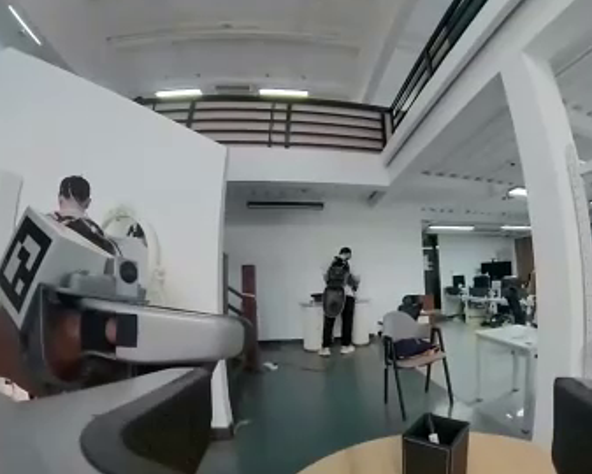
(1) Find the distance between the spot at pixel column 294, row 459 and the camera. (in feet) No need to be exact. Just the number.
Solution: 4
(2) Depth reading at the spot at pixel column 336, row 244? (in feet) No need to be exact. Just the number.
Solution: 15
(3) Give me the range from the camera to the spot at pixel column 332, row 334. (in feet) No need to be exact. Just the number.
Solution: 13
(4) Camera-to-spot at pixel column 424, row 301 range? (in feet) No need to be exact. Just the number.
Solution: 13
(5) How do the spot at pixel column 364, row 176 and the spot at pixel column 459, row 260 compare, which is closer to the camera?
Solution: spot at pixel column 364, row 176
(6) Is it more than 8 ft from the camera to the spot at pixel column 241, row 197?
Solution: Yes
